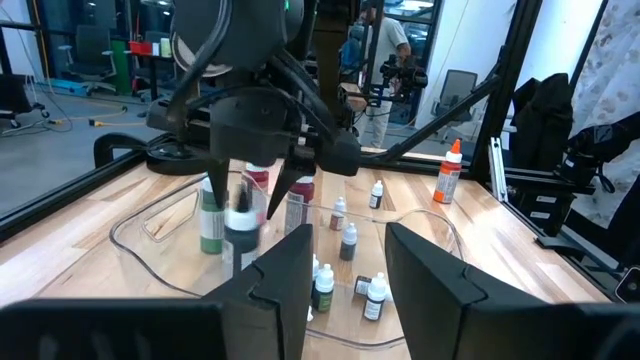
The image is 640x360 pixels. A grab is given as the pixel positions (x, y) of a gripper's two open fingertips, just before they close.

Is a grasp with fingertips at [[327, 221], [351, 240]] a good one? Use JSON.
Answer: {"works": false, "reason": "finger_hits_object"}

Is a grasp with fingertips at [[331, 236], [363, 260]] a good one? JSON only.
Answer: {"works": true}

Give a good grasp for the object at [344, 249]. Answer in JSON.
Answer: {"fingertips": [[329, 252], [364, 242]]}

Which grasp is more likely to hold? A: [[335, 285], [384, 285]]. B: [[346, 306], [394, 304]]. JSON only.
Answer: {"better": "B", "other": "slips"}

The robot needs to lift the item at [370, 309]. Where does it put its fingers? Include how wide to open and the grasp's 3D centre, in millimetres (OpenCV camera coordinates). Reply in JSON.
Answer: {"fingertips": [[353, 305], [388, 305]], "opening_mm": 38, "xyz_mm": [49, 125, 330]}

